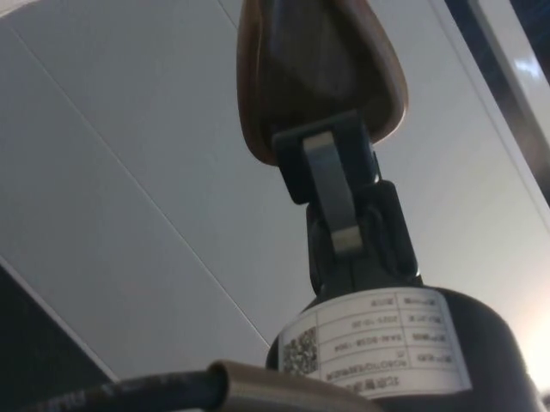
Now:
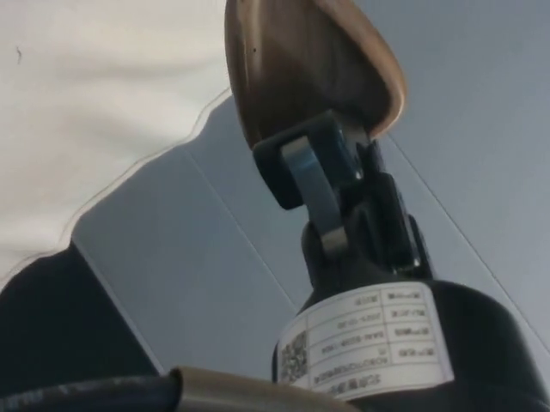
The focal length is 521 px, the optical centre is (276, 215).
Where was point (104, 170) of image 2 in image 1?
out of view
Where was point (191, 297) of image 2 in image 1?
[20, 173]
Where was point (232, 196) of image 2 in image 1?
[58, 62]
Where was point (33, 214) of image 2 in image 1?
out of view
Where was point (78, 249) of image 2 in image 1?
out of view
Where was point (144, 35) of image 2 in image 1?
out of view
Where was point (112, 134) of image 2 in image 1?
out of view
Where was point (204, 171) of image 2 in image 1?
[21, 34]
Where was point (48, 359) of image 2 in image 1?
out of view
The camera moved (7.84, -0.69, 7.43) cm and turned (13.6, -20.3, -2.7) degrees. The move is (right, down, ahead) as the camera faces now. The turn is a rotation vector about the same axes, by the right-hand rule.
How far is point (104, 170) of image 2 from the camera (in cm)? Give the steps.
Same point in image 1: out of view, so can't triangulate
Depth by eye ≈ 54.9 cm
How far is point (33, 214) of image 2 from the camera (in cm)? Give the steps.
Same point in image 1: out of view, so can't triangulate
Depth by eye ≈ 53.7 cm
